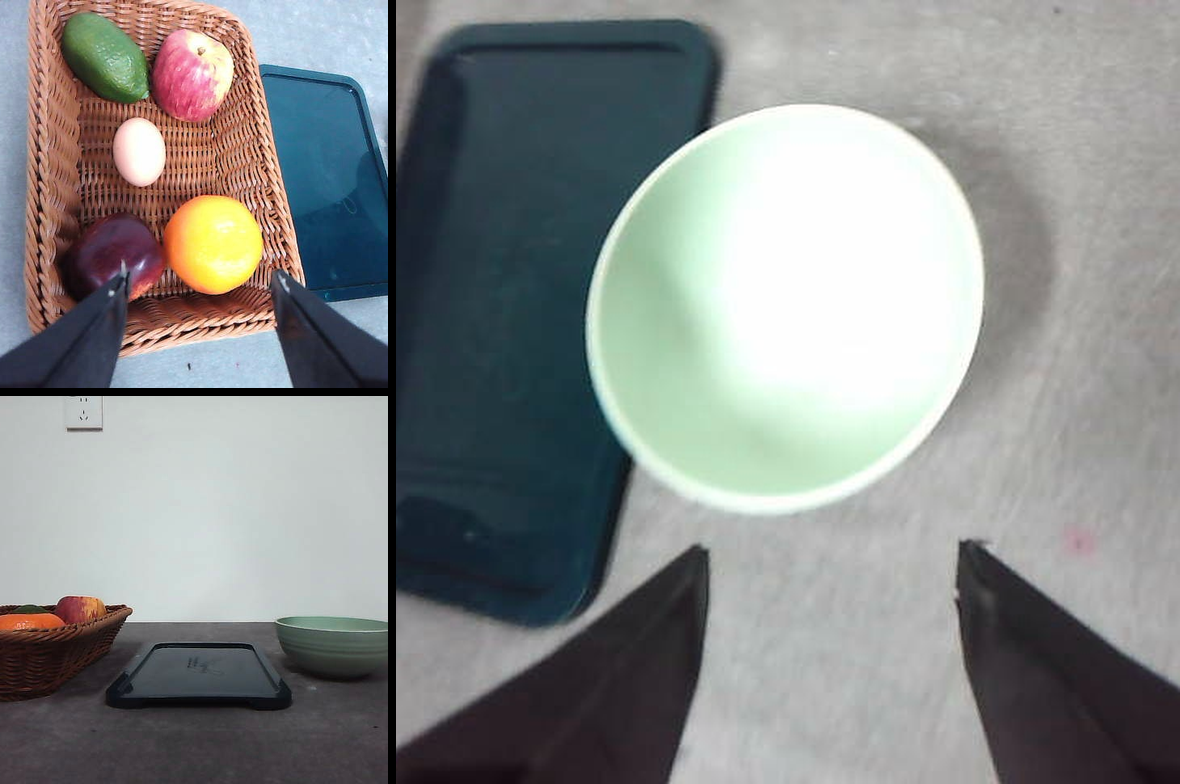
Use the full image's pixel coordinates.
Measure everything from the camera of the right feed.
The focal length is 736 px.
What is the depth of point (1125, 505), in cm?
25.3
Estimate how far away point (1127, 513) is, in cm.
25.3
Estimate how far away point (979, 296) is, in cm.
23.1
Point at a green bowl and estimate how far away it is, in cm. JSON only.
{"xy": [785, 301], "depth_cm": 30.6}
